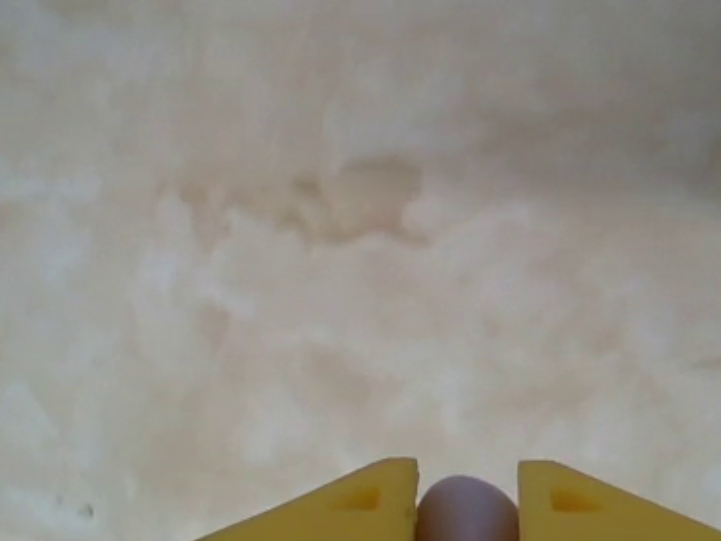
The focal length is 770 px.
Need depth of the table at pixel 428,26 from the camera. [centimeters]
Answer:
22.0 cm
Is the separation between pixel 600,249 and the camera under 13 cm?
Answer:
no
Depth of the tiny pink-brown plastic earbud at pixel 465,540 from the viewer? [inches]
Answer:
3.5 in
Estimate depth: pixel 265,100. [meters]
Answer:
0.235 m
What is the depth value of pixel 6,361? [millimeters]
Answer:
262 mm
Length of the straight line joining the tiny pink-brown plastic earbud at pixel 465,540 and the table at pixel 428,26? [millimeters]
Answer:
167 mm
